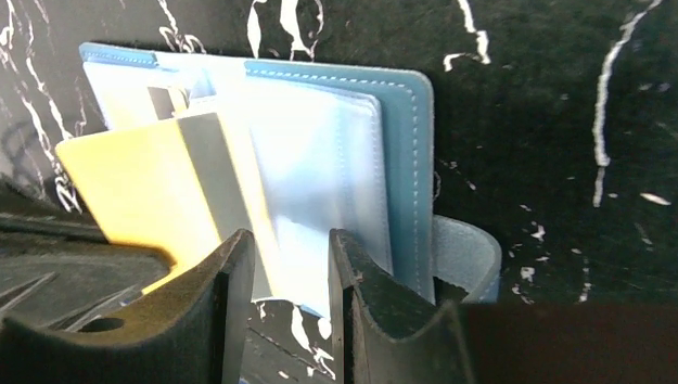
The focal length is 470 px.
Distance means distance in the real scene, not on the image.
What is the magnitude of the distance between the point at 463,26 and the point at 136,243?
0.123 metres

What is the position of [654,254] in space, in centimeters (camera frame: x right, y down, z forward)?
(6.6, 1.3, 10.2)

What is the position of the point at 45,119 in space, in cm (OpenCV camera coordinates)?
(-16.9, -4.1, 25.8)

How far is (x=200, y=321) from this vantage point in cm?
8.5

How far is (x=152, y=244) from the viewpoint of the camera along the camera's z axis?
15.9 cm

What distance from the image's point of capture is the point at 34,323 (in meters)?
0.157

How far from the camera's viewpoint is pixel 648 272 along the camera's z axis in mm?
105

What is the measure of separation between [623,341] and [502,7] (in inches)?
3.03

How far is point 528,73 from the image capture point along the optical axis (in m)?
0.097

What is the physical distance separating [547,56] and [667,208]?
0.126ft

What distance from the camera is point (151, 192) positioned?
14.8 centimetres

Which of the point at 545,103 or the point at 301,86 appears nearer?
the point at 545,103

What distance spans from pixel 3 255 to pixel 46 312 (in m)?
0.031

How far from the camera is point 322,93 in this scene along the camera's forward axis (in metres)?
0.126

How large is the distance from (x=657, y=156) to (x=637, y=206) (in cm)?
1.2

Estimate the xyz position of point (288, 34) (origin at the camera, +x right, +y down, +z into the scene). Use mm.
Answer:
(-14, -43, 127)

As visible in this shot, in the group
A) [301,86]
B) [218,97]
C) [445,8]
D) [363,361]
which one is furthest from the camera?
[218,97]

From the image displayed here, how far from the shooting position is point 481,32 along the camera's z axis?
0.322ft

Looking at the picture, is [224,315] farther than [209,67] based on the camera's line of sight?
No

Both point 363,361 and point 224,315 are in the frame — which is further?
point 224,315

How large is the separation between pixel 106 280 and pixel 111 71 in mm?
84

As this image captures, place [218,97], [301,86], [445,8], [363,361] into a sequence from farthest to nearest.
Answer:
[218,97]
[301,86]
[445,8]
[363,361]

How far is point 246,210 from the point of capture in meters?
0.166
